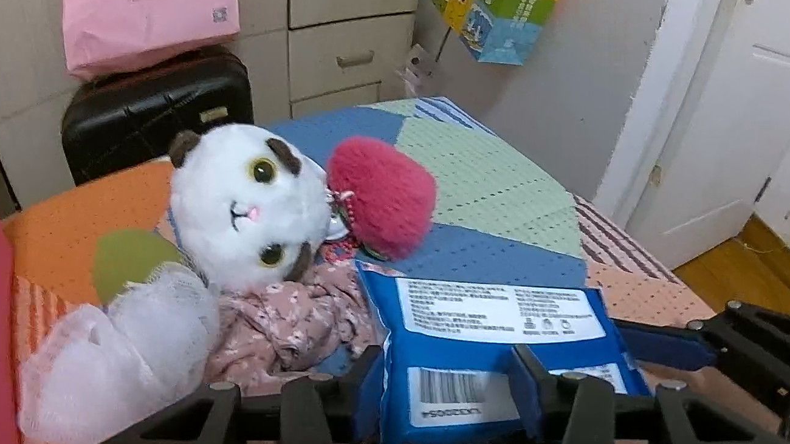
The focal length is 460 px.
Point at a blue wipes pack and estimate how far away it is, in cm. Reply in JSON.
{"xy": [450, 336], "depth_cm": 16.8}
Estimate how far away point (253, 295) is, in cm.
16.0
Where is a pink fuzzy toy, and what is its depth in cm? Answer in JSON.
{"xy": [389, 204], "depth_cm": 21.5}
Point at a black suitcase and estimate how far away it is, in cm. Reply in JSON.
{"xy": [120, 122], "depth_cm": 56.8}
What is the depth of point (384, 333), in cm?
16.3
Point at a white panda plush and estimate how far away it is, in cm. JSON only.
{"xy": [251, 204], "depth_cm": 16.0}
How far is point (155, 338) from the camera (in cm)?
12.2
